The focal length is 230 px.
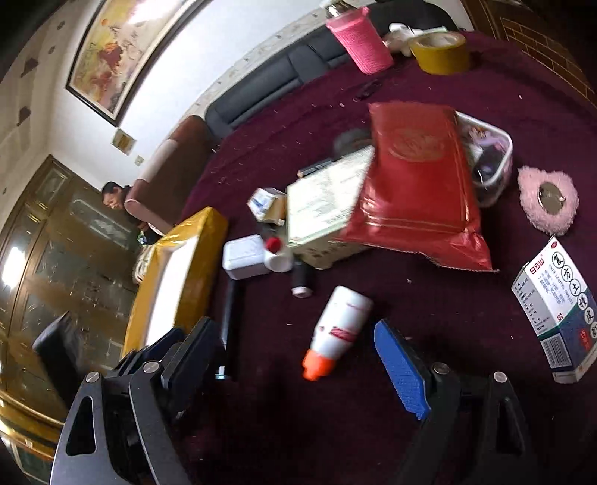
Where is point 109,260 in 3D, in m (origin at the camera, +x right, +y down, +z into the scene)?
(-2.489, 0.039, 2.329)

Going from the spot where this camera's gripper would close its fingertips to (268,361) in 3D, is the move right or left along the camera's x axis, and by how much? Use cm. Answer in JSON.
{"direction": "left", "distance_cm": 2.4}

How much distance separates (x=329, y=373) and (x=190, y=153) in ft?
5.793

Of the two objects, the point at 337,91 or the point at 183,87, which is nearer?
the point at 337,91

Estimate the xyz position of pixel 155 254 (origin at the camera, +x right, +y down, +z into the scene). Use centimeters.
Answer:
(-30.5, -0.6, 43.3)

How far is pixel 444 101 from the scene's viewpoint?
0.187m

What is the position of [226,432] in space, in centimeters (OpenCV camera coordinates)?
(-6.8, 17.3, 16.9)

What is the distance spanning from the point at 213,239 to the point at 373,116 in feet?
0.855

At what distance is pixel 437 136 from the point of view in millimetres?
121

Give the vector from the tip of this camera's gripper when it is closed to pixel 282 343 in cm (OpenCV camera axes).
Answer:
(-1.2, 3.7, 5.6)

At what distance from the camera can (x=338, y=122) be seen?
0.296 metres

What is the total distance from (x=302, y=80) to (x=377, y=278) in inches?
55.36

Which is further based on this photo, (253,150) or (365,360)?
(253,150)

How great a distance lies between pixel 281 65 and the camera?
1.025 metres

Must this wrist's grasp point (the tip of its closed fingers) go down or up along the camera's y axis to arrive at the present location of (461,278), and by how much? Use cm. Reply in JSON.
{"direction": "up", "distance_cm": 2.2}

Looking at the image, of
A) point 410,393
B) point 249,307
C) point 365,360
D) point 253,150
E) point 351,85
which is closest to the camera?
point 410,393

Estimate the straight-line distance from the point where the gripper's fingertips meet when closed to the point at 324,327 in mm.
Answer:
24

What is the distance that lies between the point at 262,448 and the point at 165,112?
2.307m

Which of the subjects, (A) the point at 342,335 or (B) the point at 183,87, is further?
(B) the point at 183,87

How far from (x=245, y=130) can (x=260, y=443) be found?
687mm

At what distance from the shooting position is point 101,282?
7.185 feet

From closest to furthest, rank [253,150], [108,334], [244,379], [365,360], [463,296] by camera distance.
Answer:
1. [463,296]
2. [365,360]
3. [244,379]
4. [253,150]
5. [108,334]

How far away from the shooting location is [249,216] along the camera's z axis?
317 mm

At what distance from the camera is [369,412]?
11.7 cm

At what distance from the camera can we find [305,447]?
0.125 metres

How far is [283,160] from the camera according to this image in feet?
1.110

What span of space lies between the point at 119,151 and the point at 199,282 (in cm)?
274.2
